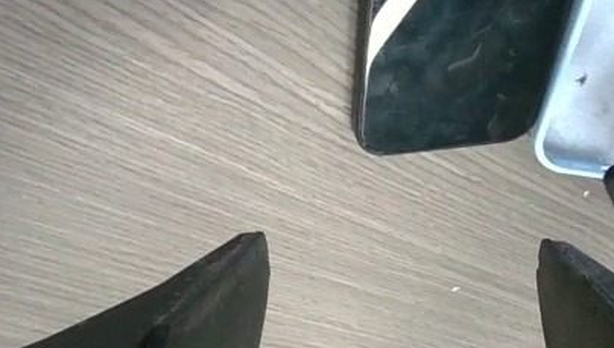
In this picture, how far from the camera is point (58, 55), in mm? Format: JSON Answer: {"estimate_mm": 195}
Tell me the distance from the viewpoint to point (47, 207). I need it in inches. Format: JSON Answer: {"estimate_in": 8.8}
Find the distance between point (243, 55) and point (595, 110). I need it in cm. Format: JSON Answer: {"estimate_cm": 12.9}
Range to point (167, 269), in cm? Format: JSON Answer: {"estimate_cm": 24.9}
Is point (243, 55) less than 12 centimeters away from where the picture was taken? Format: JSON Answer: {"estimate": false}
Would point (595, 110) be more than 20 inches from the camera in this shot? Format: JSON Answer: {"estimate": false}
